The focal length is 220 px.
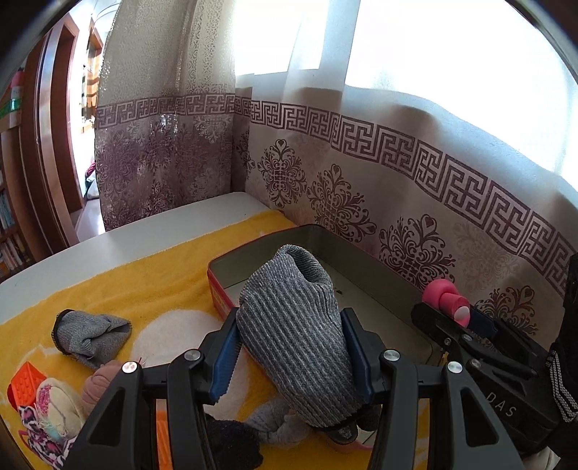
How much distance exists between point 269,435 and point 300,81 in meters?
0.451

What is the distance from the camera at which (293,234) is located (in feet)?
1.053

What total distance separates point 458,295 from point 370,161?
0.653ft

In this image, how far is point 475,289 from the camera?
7.07 inches

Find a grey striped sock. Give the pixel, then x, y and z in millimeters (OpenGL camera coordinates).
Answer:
(296, 325), at (2, -32, -96)

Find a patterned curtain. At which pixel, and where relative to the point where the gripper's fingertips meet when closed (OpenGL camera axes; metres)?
[397,180], offset (0.131, 0.126, -0.113)

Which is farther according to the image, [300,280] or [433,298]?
[433,298]

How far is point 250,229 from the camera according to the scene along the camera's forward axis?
399 mm

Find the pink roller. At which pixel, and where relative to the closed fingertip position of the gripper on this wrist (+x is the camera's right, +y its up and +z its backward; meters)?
(446, 296), offset (0.103, 0.007, 0.009)

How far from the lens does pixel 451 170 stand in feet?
0.531

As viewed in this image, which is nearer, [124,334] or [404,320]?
[124,334]

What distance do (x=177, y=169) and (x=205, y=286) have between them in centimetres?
35.5

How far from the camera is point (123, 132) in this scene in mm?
308

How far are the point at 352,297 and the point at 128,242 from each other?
407 mm

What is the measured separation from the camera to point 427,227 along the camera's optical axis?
0.212 m

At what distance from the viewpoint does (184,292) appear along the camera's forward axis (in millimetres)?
267

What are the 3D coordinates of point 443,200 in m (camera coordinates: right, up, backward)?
(0.153, 0.055, -0.182)

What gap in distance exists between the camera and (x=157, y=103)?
0.371m

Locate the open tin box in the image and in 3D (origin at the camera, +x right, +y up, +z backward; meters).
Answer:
(231,260), at (-0.074, -0.008, -0.265)

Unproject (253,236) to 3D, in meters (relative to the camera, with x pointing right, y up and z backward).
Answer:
(-0.067, 0.032, -0.382)

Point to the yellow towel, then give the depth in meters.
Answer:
[144, 274], 0.284 meters

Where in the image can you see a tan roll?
(103,381)

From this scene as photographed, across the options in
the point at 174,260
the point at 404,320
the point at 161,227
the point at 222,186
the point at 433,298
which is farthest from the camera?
the point at 222,186
